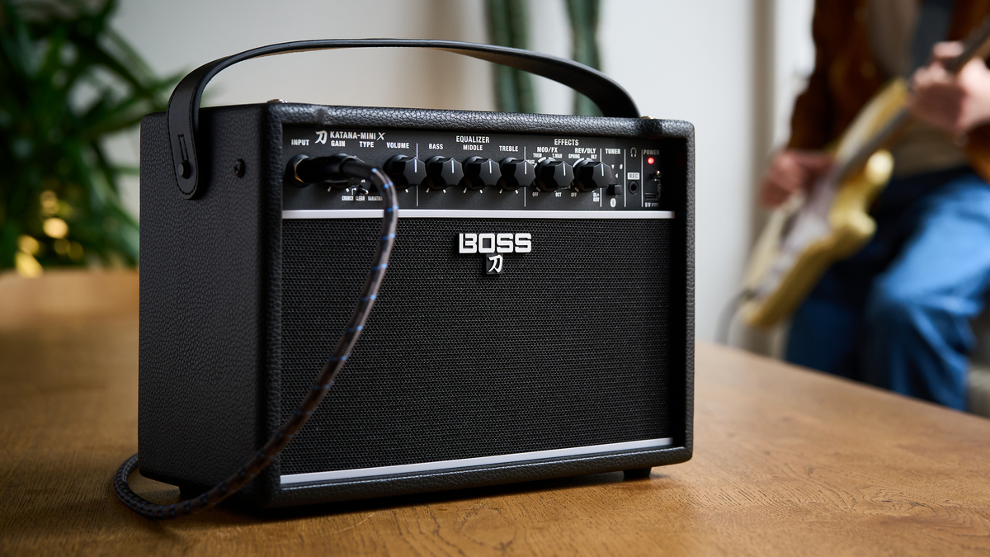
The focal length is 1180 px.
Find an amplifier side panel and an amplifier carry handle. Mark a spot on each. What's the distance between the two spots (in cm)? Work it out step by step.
Amplifier side panel: at (206, 304), depth: about 59.1 cm
Amplifier carry handle: at (496, 54), depth: about 65.5 cm
Offset across the image: about 20.0 cm
Depth offset = 65.5 - 59.1 = 6.4 cm
Distance = sqrt(offset across the image^2 + depth offset^2) = sqrt(20.0^2 + 6.4^2) = 21.0 cm
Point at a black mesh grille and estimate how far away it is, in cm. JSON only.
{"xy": [480, 340], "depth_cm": 62.3}
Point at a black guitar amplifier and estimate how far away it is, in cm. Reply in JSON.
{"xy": [455, 305], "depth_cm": 61.6}
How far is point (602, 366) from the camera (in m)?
0.66
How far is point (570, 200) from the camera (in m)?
0.64
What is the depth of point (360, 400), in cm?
59.7
